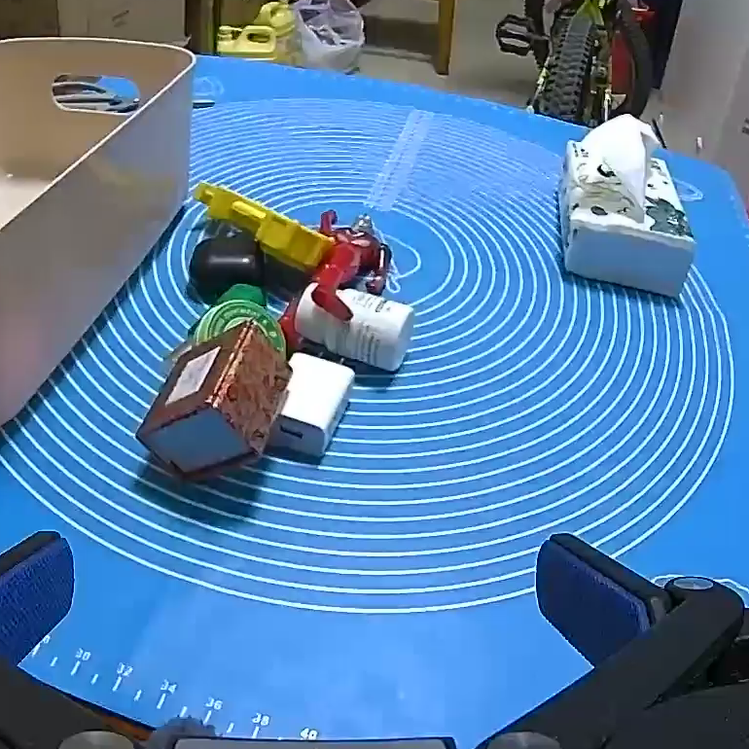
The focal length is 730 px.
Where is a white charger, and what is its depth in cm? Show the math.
Pixel: (313, 410)
Opposite edges: (299, 457), (325, 360)
Size in the image = √((325 − 299)² + (457 − 360)²) = 100 px
Physical size ≈ 5.2 cm
Distance = focal length × physical size ÷ size in the image = 730 × 5.2 ÷ 100 = 38.0 cm
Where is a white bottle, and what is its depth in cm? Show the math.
Pixel: (366, 326)
Opposite edges: (299, 308), (410, 340)
Size in the image = √((410 − 299)² + (340 − 308)²) = 116 px
Physical size ≈ 6.4 cm
Distance = focal length × physical size ÷ size in the image = 730 × 6.4 ÷ 116 = 40.3 cm
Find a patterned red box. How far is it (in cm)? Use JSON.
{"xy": [222, 398], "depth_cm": 30.9}
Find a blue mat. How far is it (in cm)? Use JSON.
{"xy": [513, 470], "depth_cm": 36.5}
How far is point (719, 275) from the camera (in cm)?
51.7
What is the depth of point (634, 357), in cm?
43.6
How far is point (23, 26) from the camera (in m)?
1.024
